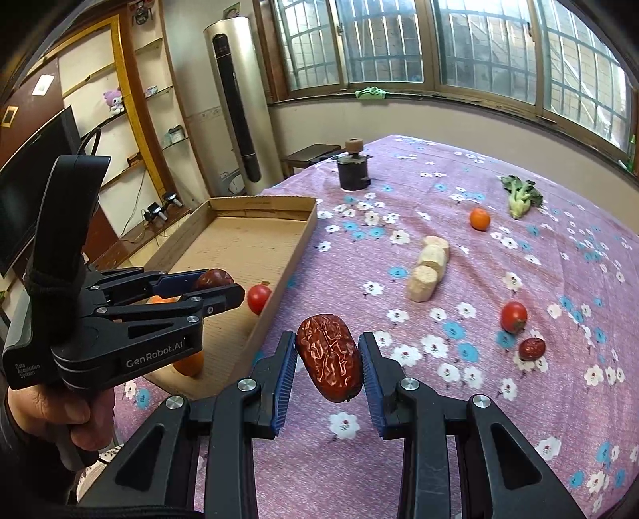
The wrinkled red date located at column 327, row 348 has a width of 25 millimeters.
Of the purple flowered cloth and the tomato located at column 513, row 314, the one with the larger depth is the purple flowered cloth.
